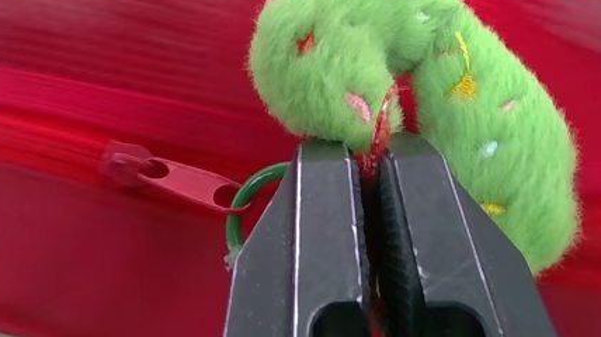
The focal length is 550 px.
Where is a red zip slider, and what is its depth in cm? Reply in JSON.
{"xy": [131, 164], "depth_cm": 11.2}
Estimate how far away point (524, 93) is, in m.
0.103
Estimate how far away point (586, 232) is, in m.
0.110
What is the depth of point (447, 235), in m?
0.065
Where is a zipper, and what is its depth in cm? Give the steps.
Pixel: (49, 146)
Opposite edges: (33, 170), (46, 118)
Size in the image = √((46 - 33)² + (170 - 118)²) = 54 px
Real size ≈ 1.2 cm
Distance from the camera = focal length × real size / size in the image = 550 × 1.2 / 54 = 12.2 cm
